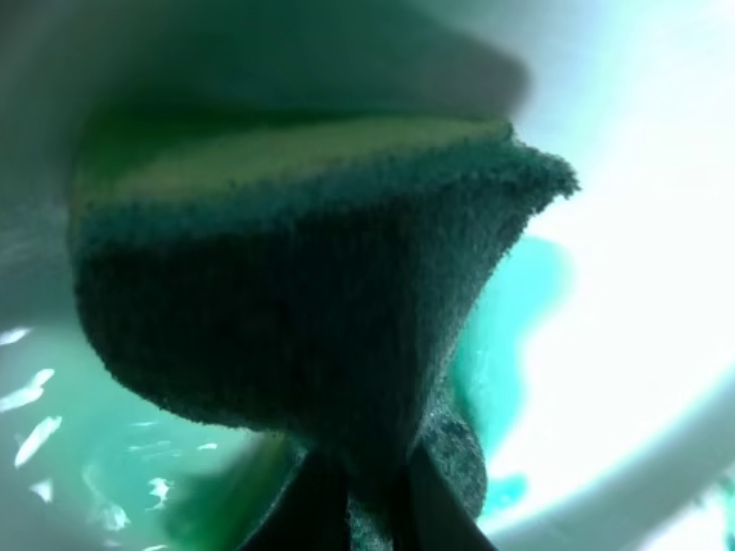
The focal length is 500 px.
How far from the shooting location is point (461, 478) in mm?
103

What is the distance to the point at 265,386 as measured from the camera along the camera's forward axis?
0.233 feet

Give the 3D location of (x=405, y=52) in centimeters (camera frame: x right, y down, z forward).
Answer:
(0.6, -3.3, 7.4)

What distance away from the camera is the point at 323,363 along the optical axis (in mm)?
71

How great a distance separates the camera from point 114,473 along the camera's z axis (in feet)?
0.34

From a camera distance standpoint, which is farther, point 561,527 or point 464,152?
point 561,527

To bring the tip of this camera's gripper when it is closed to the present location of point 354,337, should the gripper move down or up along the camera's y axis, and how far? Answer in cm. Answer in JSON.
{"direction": "up", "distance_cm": 2.5}

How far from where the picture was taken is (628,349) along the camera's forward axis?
0.13 metres

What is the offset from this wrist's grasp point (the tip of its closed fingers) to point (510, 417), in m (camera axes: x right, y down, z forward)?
(0.038, 0.003, 0.033)

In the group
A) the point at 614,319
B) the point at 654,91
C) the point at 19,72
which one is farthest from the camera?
the point at 614,319

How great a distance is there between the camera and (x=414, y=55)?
2.95 inches

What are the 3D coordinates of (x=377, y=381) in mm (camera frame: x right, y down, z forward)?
(1, 16, 74)

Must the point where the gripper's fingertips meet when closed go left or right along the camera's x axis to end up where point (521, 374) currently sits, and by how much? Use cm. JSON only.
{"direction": "right", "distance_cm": 3.8}

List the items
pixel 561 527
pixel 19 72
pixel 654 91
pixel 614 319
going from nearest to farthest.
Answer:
pixel 19 72, pixel 654 91, pixel 614 319, pixel 561 527

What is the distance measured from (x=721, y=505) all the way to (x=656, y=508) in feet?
0.11

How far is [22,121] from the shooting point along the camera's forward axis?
0.06 metres

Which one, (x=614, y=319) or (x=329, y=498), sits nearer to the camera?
(x=329, y=498)

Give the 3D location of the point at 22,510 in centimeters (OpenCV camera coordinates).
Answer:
(-7.0, 4.7, 9.9)

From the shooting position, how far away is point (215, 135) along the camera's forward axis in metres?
0.07

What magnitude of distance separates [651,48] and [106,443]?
0.407ft

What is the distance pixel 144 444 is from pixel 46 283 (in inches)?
1.62

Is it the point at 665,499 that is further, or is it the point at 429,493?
the point at 665,499

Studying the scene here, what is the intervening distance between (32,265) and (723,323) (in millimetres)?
155

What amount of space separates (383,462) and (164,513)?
6.5cm

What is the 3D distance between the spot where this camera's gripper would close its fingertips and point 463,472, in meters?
0.02

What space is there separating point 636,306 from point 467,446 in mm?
54

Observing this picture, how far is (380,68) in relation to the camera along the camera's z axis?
75mm
